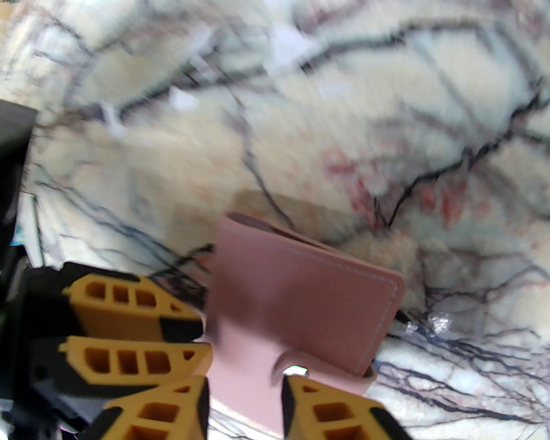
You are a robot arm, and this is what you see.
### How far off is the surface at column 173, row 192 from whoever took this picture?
It's 13.9 centimeters away.

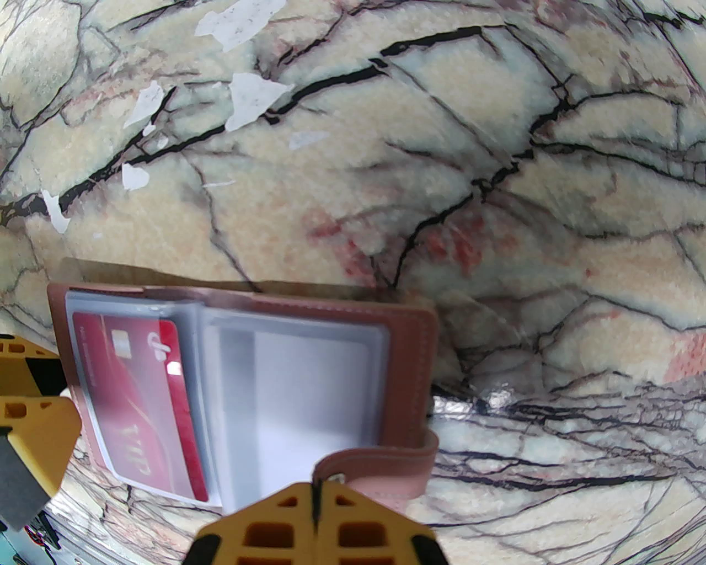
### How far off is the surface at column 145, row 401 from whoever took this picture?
It's 12.6 centimeters away.

